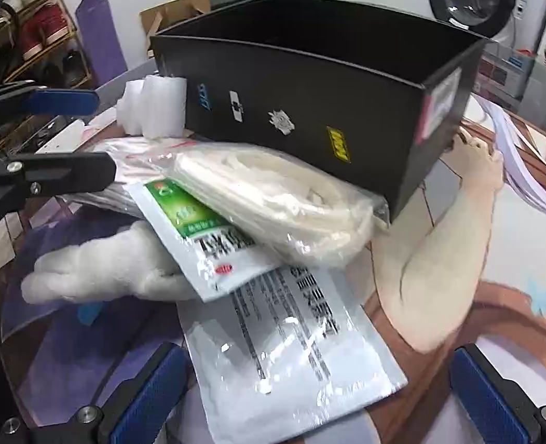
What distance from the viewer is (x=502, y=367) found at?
9.4cm

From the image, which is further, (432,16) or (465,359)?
(432,16)

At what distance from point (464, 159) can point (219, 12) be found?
0.20 meters

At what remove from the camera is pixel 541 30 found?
0.74 metres

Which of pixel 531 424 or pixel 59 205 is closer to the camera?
pixel 531 424

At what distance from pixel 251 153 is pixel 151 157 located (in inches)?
2.09

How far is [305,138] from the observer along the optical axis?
0.14 meters

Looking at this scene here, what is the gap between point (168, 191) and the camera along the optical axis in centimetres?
12.2

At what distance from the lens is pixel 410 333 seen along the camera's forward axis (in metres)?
0.11

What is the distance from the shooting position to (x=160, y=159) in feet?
0.46

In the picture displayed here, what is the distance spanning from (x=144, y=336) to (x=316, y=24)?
24.0 cm

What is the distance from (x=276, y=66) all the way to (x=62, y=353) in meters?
0.17

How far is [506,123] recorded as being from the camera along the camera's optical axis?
7.89 inches

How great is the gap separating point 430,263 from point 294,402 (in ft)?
0.28

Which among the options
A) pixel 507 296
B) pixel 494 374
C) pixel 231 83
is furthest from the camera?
pixel 231 83

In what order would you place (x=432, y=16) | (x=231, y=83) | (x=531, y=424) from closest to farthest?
1. (x=531, y=424)
2. (x=231, y=83)
3. (x=432, y=16)

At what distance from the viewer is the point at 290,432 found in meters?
0.09

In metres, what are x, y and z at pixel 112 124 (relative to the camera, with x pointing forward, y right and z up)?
(0.253, -0.147, 0.090)

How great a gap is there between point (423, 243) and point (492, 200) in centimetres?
6.0

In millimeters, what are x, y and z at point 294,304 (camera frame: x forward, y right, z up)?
(119, 8, -31)

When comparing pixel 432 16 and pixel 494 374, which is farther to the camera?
pixel 432 16

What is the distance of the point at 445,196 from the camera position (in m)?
0.15

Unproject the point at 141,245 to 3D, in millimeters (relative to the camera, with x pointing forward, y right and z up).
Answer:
(117, -51, -8)
